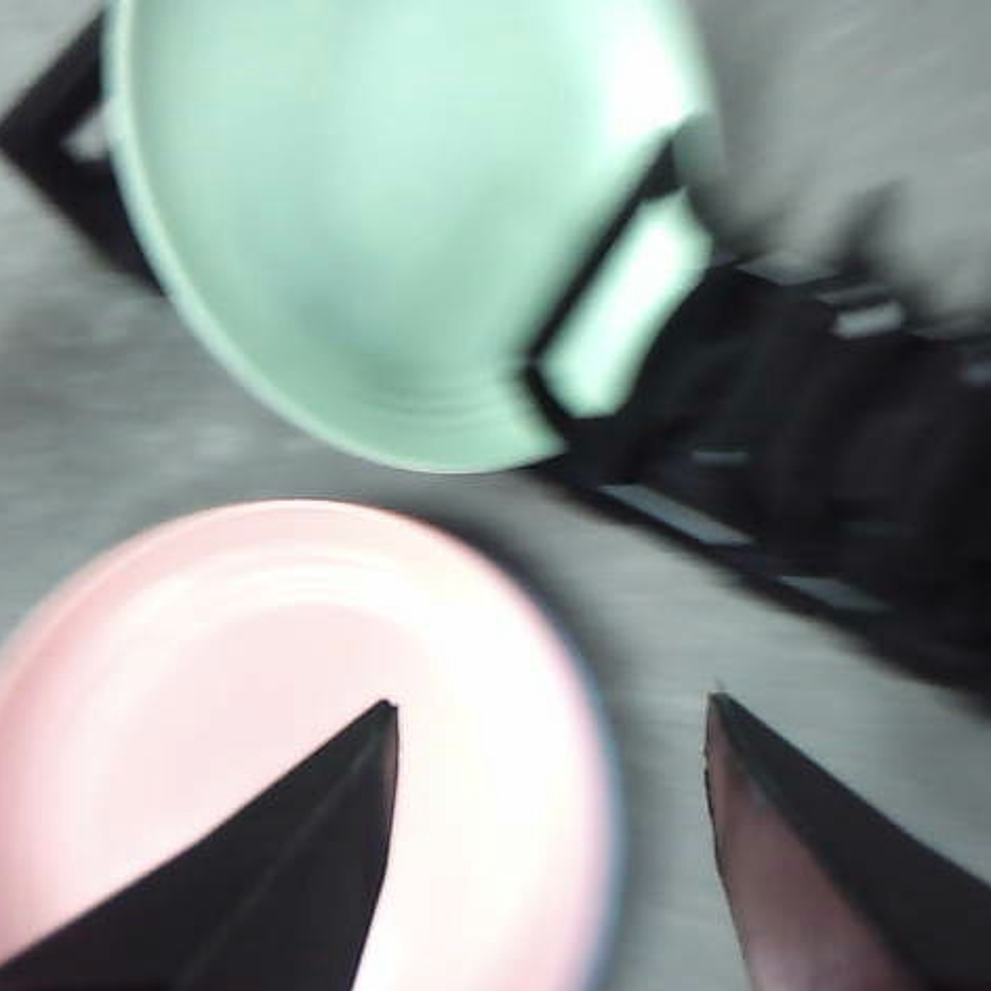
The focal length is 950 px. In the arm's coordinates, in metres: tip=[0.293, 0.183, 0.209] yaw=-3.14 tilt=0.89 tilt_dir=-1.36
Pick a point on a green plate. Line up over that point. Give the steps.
Green plate: pixel (369, 184)
Spot straight below the gripper: (698, 886)
Error right in the picture ≈ -0.081 m
Error up in the picture ≈ 0.200 m
Picture right, in the arm's axes = (cos(yaw), sin(yaw)) = (cos(-3.14), sin(-3.14)) = (-1.000, -0.002)
Picture up, in the arm's axes = (-sin(yaw), cos(yaw)) = (0.002, -1.000)
Move = error right * picture right + error up * picture up = -0.081 * (-1.000, -0.002) + 0.200 * (0.002, -1.000) = (0.081, -0.200) m
New position = tip + move = (0.293, 0.183) + (0.081, -0.200) = (0.374, -0.017) m
Distance to move = sqrt(0.081^2 + (-0.200)^2) = 0.216 m
Lined up already (within 0.02 m)? 0.216 >= 0.02, so no
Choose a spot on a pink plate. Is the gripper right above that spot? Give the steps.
Pink plate: pixel (224, 640)
Spot straight below the gripper: (698, 886)
Error right in the picture ≈ -0.160 m
Error up in the picture ≈ 0.082 m
Picture right, in the arm's axes = (cos(yaw), sin(yaw)) = (cos(-3.14), sin(-3.14)) = (-1.000, -0.002)
Picture up, in the arm's axes = (-sin(yaw), cos(yaw)) = (0.002, -1.000)
Move = error right * picture right + error up * picture up = -0.160 * (-1.000, -0.002) + 0.082 * (0.002, -1.000) = (0.160, -0.082) m
New position = tip + move = (0.293, 0.183) + (0.160, -0.082) = (0.453, 0.101) m
Distance to move = sqrt(0.160^2 + (-0.082)^2) = 0.180 m
Lined up (within 0.02 m)? 0.180 >= 0.02, so no
